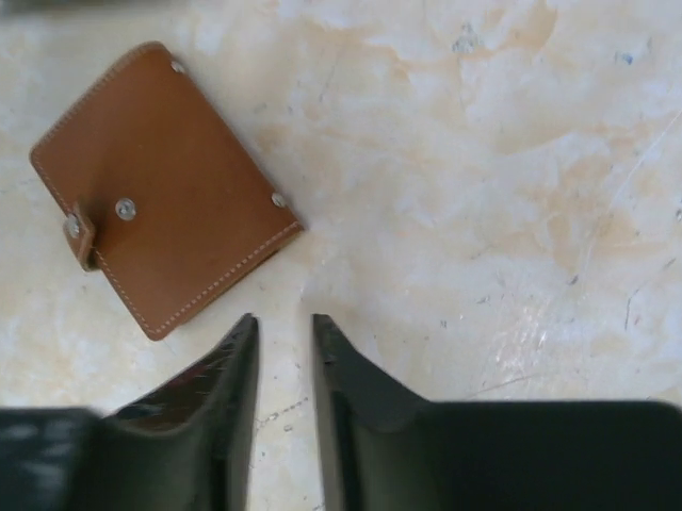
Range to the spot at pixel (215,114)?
Close to 18.7cm.
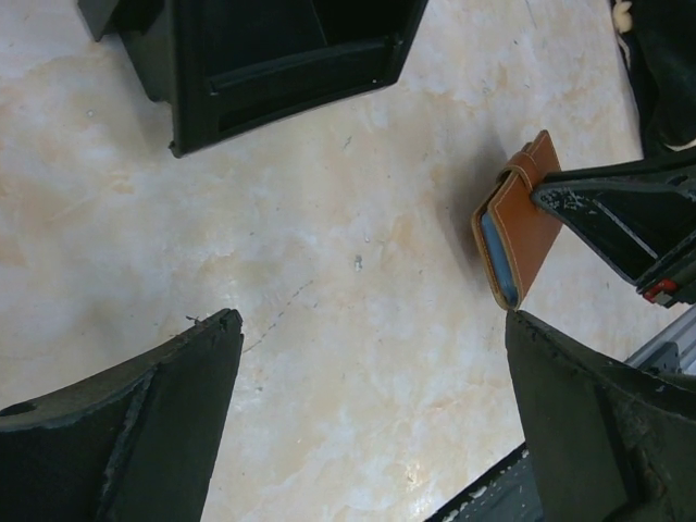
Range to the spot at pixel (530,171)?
Close to 28.5cm.
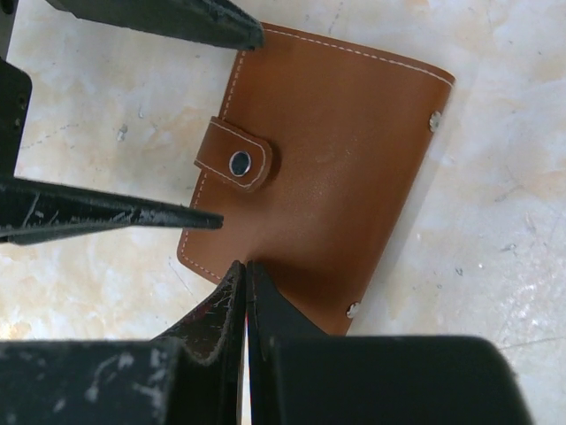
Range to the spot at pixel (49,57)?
Close to 20.6cm.
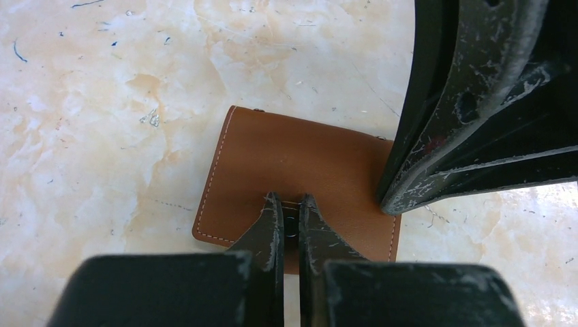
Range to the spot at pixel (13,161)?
Close to 16.7cm.
